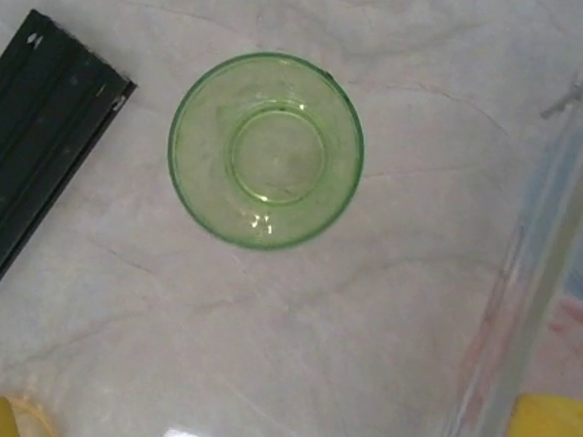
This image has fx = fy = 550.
Would a hand coming straight in from the left edge of the frame pass the black battery pack's horizontal position before reaching the green cup's?
[A] yes
[B] no
A
Reading this image like a line of Arabic text, which would you reach first, the green cup or the black battery pack?
[A] the green cup
[B] the black battery pack
A
